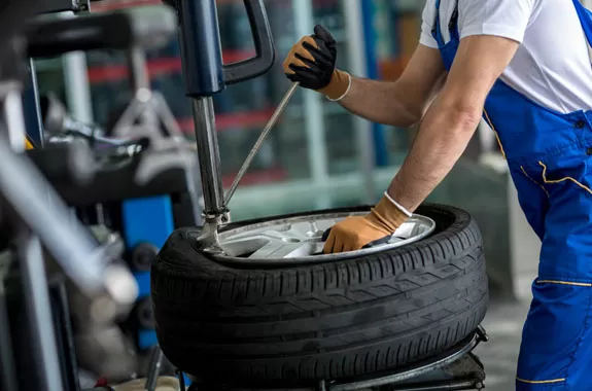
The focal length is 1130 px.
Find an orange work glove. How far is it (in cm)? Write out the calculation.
Position in the image: (367, 227)
Edge pixels: (323, 248), (404, 209)
Apparent size = √((404 − 323)² + (248 − 209)²) = 90 px
Actual size ≈ 17.8 cm
Depth = focal length × actual size ÷ apparent size = 1130 × 17.8 ÷ 90 = 223.5 cm
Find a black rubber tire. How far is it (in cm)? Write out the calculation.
Position in the image: (318, 308)
Edge pixels: (158, 326), (485, 289)
Apparent size = √((485 − 158)² + (326 − 289)²) = 329 px
Actual size ≈ 58.9 cm
Depth = focal length × actual size ÷ apparent size = 1130 × 58.9 ÷ 329 = 202.3 cm
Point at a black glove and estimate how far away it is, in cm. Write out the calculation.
Position in the image: (316, 64)
Edge pixels: (303, 37), (335, 97)
Apparent size = √((335 − 303)² + (97 − 37)²) = 68 px
Actual size ≈ 16.4 cm
Depth = focal length × actual size ÷ apparent size = 1130 × 16.4 ÷ 68 = 272.5 cm
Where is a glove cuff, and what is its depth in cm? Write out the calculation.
Position in the image: (389, 213)
Edge pixels: (378, 202), (402, 223)
Apparent size = √((402 − 378)² + (223 − 202)²) = 32 px
Actual size ≈ 6.5 cm
Depth = focal length × actual size ÷ apparent size = 1130 × 6.5 ÷ 32 = 229.5 cm
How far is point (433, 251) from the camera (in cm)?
206.8
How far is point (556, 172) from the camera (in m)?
2.43
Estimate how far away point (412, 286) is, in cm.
202.2
